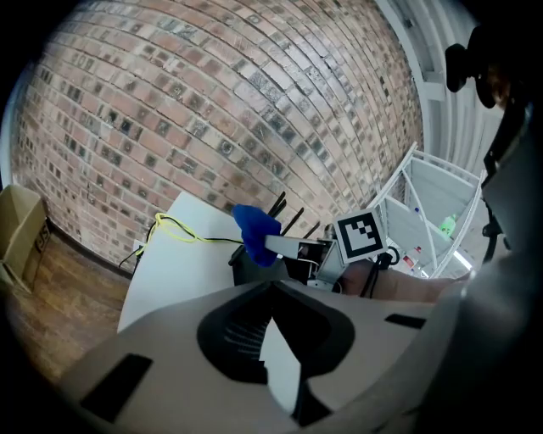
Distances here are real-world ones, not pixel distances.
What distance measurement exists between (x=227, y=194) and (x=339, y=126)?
57.6cm

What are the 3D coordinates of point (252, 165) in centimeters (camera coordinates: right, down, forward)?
(-6.7, -18.5, 45.9)

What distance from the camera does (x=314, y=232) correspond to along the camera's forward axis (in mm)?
789

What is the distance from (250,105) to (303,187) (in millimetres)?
399

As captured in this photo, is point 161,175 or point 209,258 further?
point 161,175

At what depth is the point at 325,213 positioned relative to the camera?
2.366ft

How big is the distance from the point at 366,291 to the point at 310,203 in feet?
1.749

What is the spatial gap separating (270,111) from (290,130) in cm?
10.4

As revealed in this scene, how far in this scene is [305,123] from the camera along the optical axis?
0.425 m

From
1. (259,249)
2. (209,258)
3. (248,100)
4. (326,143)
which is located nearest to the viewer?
(259,249)

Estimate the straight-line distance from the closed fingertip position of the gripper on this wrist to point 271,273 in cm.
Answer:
25.8

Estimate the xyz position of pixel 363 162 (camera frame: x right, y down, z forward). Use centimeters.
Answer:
(53.9, -30.4, 61.2)

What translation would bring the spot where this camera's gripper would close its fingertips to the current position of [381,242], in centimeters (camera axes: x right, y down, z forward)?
(13.8, -1.6, 2.5)

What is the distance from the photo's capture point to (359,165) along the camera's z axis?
24.17 inches

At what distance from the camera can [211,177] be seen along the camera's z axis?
17.07 inches

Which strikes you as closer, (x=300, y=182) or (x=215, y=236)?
(x=215, y=236)

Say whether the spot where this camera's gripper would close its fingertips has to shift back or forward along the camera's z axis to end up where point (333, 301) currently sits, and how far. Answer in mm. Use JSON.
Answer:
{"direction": "back", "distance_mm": 48}

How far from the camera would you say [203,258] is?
273 millimetres

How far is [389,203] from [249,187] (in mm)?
1042

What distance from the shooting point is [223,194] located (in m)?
0.482

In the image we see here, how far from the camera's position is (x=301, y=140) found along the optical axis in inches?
18.04

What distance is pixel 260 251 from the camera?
0.224 m

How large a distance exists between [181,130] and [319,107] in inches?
20.20

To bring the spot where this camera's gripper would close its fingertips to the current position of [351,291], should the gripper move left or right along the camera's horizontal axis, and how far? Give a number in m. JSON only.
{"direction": "right", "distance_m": 0.119}

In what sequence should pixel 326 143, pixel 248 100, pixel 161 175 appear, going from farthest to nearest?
pixel 326 143 → pixel 161 175 → pixel 248 100

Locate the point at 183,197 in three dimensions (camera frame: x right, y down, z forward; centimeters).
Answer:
(-30.1, -5.9, 39.3)

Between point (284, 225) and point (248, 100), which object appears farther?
point (284, 225)
